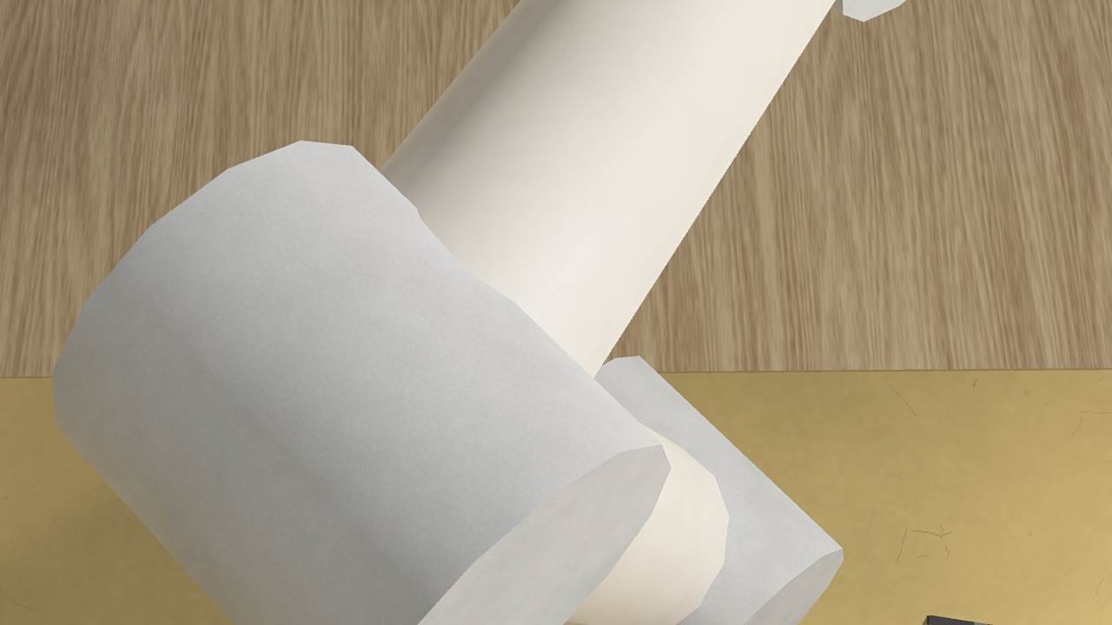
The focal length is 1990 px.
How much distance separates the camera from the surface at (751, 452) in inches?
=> It's about 35.5 in away.
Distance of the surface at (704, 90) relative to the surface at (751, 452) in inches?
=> About 15.2 in apart.
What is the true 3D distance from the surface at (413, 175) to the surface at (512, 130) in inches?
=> Straight line: 1.1 in.
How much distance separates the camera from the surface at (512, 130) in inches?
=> 19.7 in from the camera.
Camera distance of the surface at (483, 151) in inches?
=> The depth is 19.5 in.
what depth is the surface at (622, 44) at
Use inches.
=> Roughly 20.8 in.
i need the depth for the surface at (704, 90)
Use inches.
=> Roughly 21.2 in from the viewpoint.
